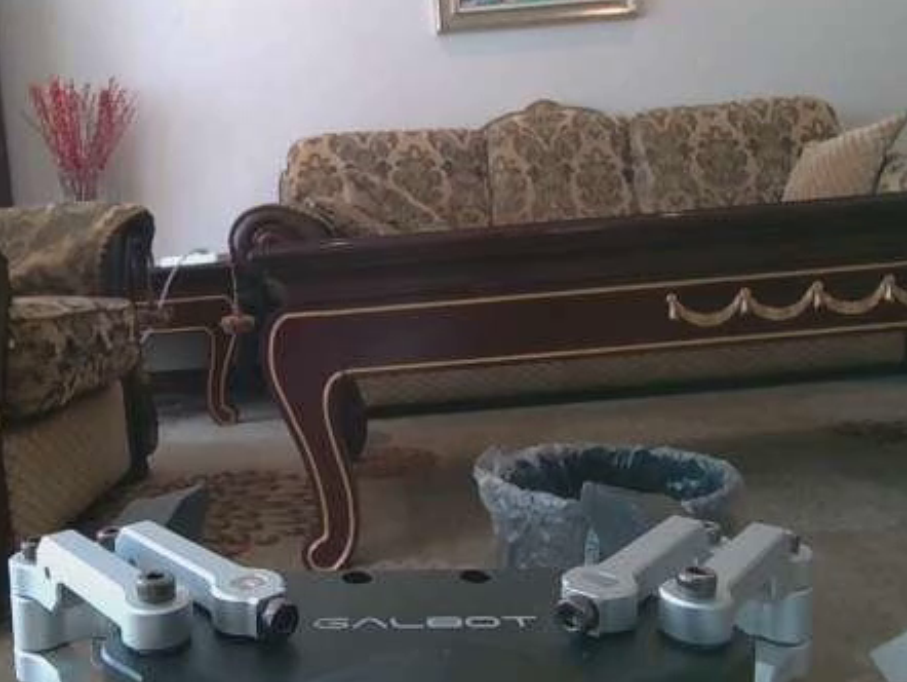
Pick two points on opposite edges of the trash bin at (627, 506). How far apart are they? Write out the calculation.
True span ≈ 20.5 cm
Edge pixels: (485, 506), (733, 506)
Span in pixels = 733 − 485 = 248 px
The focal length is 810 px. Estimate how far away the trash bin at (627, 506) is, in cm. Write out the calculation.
Distance = focal length × true span / span in pixels = 810 × 20.5 / 248 = 67.0 cm
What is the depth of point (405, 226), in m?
2.515
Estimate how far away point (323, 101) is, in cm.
328.9
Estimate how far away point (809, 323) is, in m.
1.228
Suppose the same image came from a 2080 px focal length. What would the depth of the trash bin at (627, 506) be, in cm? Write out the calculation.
Distance = focal length × true span / span in pixels = 2080 × 20.5 / 248 = 171.9 cm
